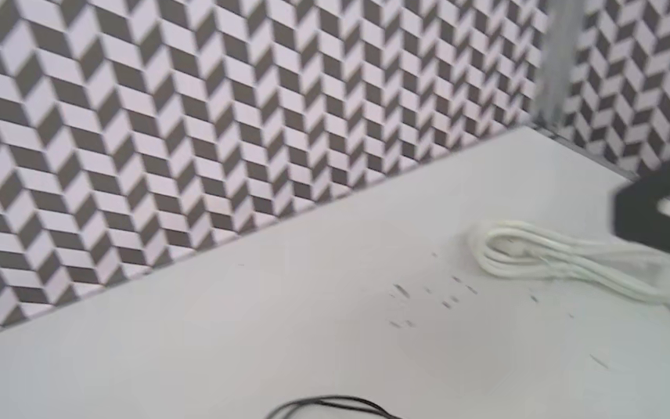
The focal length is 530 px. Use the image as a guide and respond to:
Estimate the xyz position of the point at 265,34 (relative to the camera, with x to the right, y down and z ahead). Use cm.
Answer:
(-7.2, -16.2, 53.2)

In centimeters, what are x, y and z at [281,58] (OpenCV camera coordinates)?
(-5.8, -14.5, 55.3)

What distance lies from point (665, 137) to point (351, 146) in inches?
14.51

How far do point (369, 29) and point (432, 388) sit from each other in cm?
37.6

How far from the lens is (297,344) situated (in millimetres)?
424

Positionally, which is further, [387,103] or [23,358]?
[387,103]

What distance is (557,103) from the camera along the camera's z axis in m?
0.79

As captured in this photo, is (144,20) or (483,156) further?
(483,156)

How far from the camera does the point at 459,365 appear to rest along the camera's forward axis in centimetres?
40.8

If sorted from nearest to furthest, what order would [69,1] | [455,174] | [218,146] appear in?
1. [69,1]
2. [218,146]
3. [455,174]

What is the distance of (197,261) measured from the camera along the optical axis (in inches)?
19.78

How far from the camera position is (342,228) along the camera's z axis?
21.36 inches

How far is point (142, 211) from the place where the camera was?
0.53 meters

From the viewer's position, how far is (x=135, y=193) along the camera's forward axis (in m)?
0.52

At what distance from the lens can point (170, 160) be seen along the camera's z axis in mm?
524

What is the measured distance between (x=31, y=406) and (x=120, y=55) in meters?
0.29

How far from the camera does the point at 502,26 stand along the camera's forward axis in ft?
2.35

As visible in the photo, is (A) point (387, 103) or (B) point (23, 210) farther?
(A) point (387, 103)

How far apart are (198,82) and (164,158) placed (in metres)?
0.08

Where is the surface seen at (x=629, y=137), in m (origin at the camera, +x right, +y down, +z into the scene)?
(0.364, -0.082, 0.717)

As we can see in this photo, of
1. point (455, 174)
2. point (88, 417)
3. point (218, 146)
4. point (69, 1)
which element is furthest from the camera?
point (455, 174)

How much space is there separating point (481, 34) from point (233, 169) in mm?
359

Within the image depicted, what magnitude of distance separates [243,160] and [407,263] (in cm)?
20.8
